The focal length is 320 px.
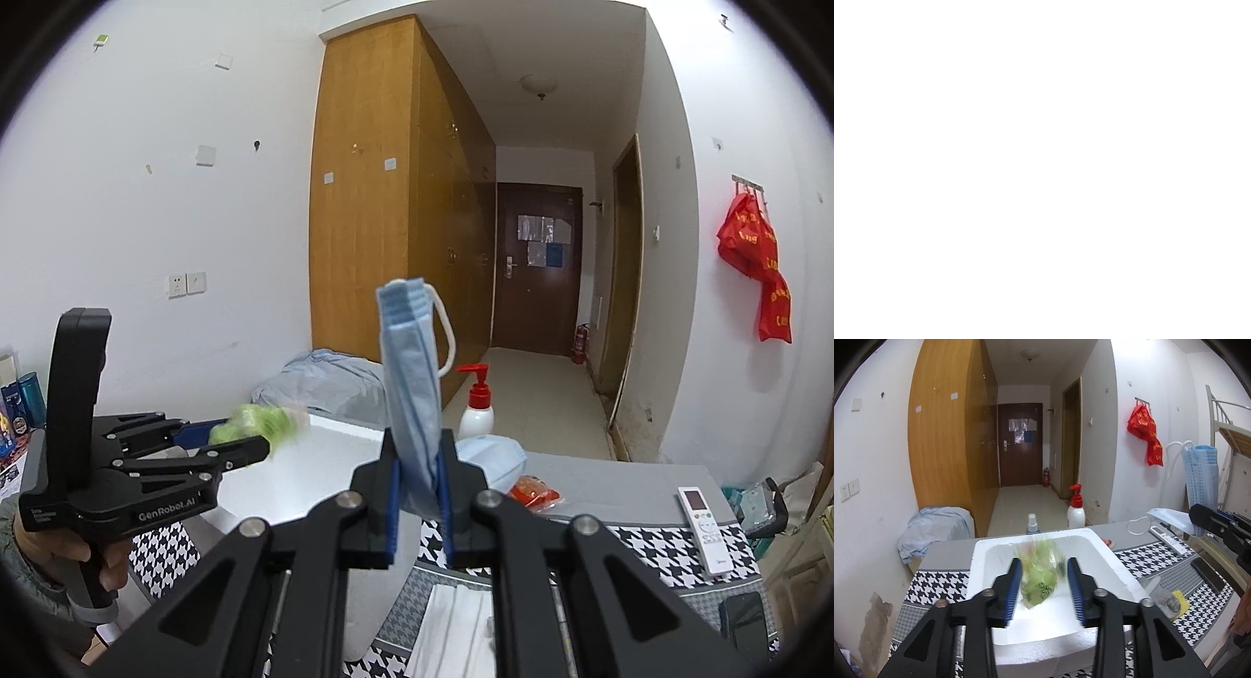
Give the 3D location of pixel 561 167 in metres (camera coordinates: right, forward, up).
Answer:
(1.697, 3.021, 2.208)

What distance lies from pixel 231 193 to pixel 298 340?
847 mm

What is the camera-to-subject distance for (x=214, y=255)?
3.497ft

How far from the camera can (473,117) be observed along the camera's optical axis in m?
2.189

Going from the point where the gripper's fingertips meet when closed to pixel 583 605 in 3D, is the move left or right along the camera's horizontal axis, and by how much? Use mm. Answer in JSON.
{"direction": "right", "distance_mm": 35}

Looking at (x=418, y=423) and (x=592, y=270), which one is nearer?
(x=418, y=423)

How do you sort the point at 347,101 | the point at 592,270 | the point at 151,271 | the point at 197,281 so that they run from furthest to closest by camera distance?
the point at 592,270 > the point at 347,101 > the point at 197,281 > the point at 151,271

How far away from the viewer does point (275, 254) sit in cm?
138.2

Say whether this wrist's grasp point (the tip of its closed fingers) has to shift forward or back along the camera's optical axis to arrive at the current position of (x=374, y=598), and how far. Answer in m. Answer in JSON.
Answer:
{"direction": "forward", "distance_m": 0.067}

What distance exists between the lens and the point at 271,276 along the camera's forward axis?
1386mm

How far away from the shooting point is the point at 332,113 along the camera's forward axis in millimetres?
1322

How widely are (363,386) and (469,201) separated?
1.797m

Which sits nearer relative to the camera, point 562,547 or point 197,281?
point 562,547

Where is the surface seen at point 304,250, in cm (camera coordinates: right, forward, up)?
(-60.6, 156.8, 55.6)

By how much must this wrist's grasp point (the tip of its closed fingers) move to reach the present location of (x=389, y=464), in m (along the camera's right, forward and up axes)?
(-0.010, -0.032, 0.002)

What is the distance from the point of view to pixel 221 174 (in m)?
0.979

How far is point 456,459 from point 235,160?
4.898 ft

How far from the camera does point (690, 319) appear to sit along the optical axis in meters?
0.928

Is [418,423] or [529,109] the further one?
[529,109]

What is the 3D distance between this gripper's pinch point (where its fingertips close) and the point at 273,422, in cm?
13.5

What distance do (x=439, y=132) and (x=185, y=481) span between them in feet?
6.561

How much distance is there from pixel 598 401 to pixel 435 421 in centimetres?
280.8

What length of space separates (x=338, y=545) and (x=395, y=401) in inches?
1.73

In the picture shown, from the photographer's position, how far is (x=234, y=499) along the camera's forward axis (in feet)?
0.834

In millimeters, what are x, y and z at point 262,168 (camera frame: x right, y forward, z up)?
(-719, 1163, 859)

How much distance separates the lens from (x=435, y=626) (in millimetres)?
222

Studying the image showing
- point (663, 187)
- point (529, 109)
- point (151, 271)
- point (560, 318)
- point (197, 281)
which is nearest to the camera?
point (151, 271)
